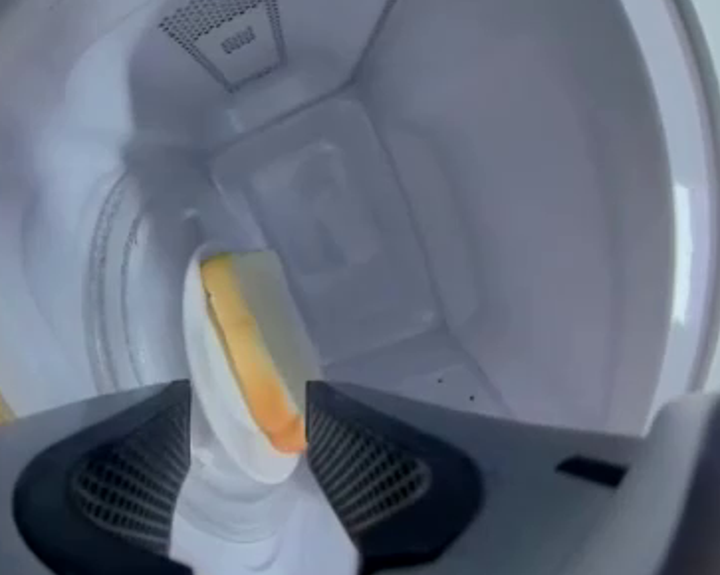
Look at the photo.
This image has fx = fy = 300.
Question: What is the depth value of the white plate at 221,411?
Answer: 13.7 centimetres

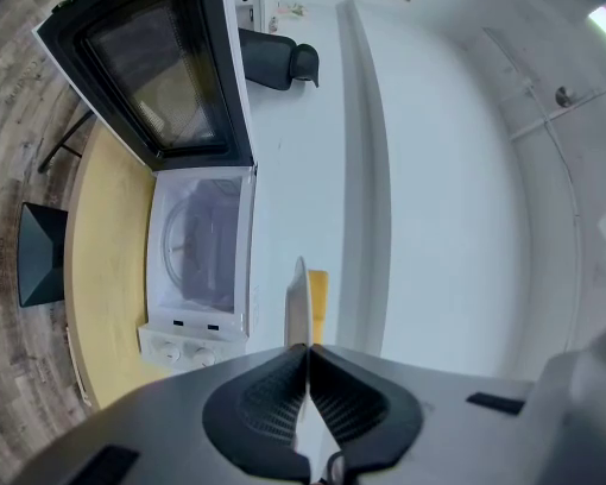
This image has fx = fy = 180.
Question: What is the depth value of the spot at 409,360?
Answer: 67.0 centimetres

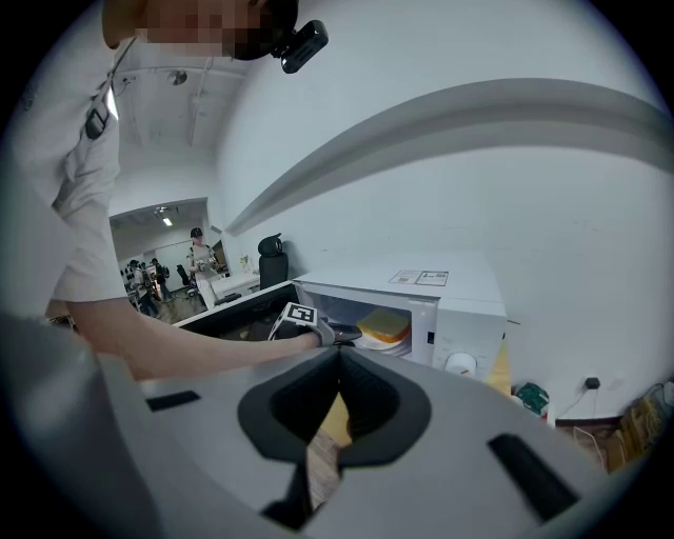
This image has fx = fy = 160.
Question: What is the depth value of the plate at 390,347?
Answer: 36.5 centimetres

